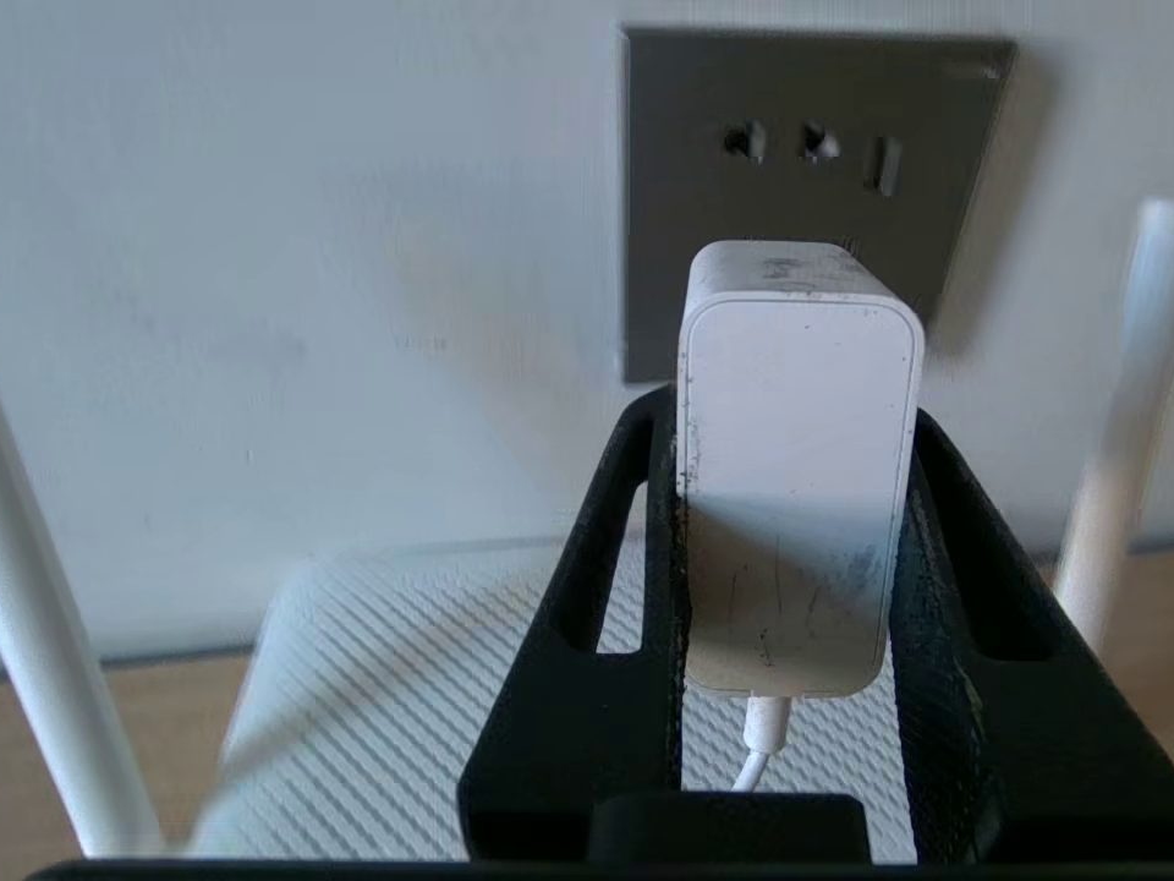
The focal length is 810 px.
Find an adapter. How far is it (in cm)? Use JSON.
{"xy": [799, 465], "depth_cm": 9.6}
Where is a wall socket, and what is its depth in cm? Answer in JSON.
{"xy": [811, 136], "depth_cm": 18.3}
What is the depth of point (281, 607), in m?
0.246
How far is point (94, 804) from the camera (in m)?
0.184
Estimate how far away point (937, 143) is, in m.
0.190
